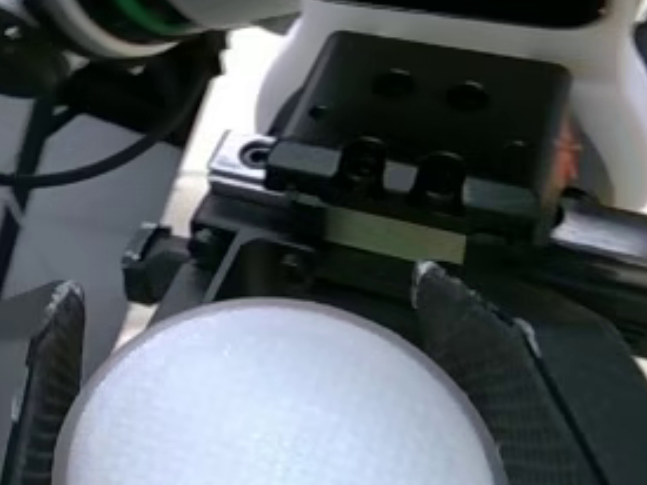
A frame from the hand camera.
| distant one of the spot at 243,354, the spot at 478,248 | spot at 478,248 |
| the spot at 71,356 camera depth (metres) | 0.091 |
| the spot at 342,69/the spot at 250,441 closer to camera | spot at 250,441 |
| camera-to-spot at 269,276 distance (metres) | 0.142 |
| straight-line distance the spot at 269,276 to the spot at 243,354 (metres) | 0.058 |
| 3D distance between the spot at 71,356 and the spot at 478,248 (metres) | 0.061 |
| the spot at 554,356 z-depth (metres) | 0.079 |
